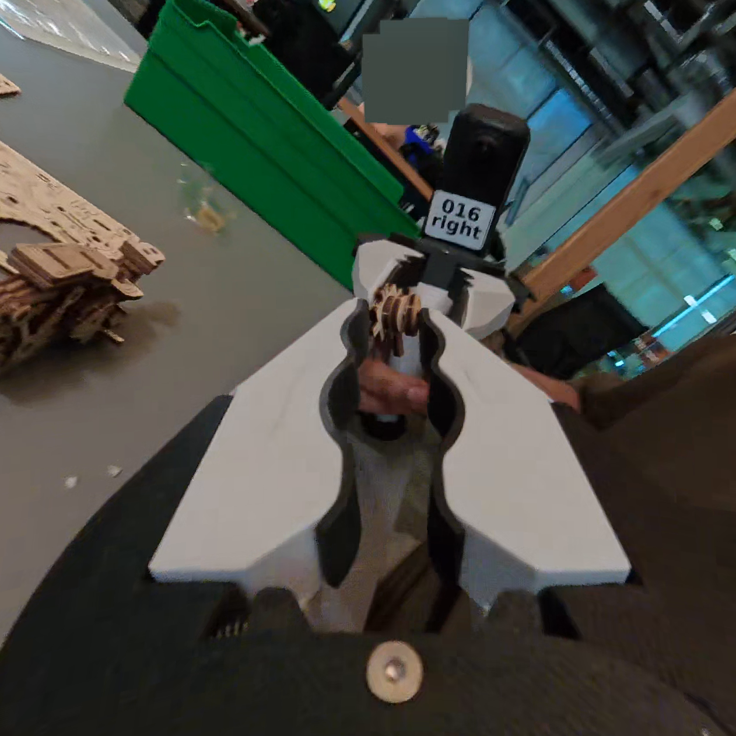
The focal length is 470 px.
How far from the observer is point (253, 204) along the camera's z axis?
463 mm

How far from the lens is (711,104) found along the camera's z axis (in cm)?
319.9

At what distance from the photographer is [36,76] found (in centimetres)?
33.9

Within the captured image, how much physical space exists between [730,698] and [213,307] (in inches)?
11.66

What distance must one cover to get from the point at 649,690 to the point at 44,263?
18.1 centimetres

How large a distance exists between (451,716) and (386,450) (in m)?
0.284

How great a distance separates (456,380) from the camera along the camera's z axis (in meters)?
0.100

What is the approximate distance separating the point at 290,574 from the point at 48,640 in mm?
29

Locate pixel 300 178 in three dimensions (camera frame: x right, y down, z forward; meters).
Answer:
(-0.062, -0.181, 0.444)

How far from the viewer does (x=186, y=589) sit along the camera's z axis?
0.065 meters

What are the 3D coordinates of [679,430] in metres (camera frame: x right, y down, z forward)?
(0.188, 0.037, 0.271)

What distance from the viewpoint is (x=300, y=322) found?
37.3 centimetres

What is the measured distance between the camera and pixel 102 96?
395mm

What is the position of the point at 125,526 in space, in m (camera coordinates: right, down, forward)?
(-0.035, 0.023, 0.073)

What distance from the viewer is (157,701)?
5.1cm

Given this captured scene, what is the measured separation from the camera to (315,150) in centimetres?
42.8
